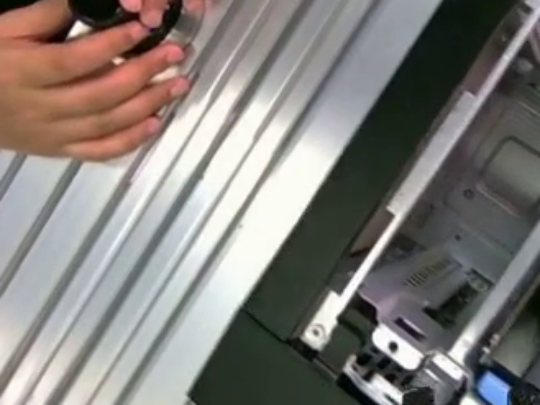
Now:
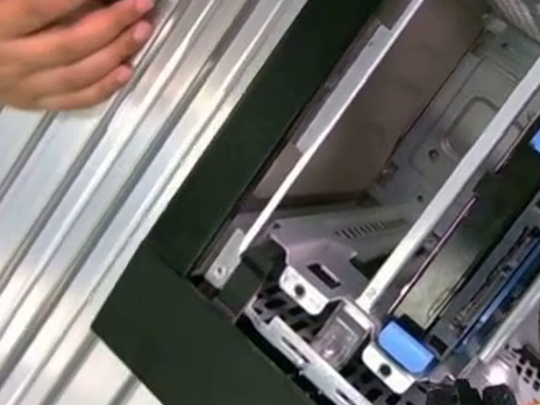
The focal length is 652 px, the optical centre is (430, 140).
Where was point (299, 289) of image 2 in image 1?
[393, 345]
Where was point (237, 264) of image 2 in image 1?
[334, 326]
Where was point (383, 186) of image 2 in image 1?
[421, 227]
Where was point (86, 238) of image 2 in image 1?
[116, 293]
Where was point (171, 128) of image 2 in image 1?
[200, 179]
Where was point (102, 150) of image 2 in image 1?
[129, 203]
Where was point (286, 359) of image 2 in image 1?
out of view
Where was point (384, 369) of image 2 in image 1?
out of view
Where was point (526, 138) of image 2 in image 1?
out of view
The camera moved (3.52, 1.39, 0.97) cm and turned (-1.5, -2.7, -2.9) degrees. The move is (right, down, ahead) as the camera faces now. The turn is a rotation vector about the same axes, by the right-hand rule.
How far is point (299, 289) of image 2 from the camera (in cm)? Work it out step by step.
Match in image 1: (393, 345)
Lens distortion: small
Corrected for the turn = (393, 345) rotated by (1.5, 2.7, 2.9) degrees = (414, 325)
Parallax in x = 414 - 299 = 115 px
Pixels from centre = 414 - 430 = -16 px
Depth = (focal length * move right - pixels from centre * move ahead) / parallax = (652 * 3.52 - (-16) * 0.97) / 115 = (2295.04 - (-15.52)) / 115 = 2310.56 / 115 = 20.1 cm
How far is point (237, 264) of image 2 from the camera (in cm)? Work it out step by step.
Match in image 1: (334, 326)
Lens distortion: small
Corrected for the turn = (334, 326) rotated by (1.5, 2.7, 2.9) degrees = (357, 302)
Parallax in x = 357 - 237 = 120 px
Pixels from centre = 357 - 430 = -73 px
Depth = (focal length * move right - pixels from centre * move ahead) / parallax = (652 * 3.52 - (-73) * 0.97) / 120 = (2295.04 - (-70.81)) / 120 = 2365.85 / 120 = 19.7 cm
